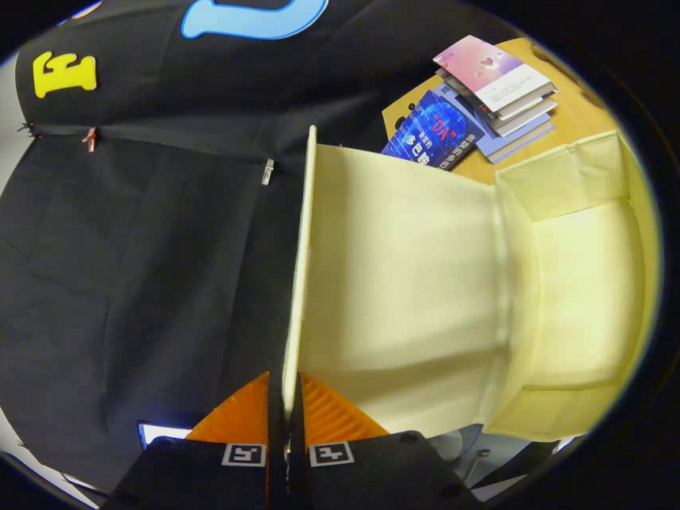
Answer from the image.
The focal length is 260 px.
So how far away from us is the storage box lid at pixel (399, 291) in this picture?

~196mm

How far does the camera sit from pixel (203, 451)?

~50mm

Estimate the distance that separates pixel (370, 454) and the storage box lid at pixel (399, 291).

~147mm

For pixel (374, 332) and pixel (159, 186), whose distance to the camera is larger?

pixel (159, 186)

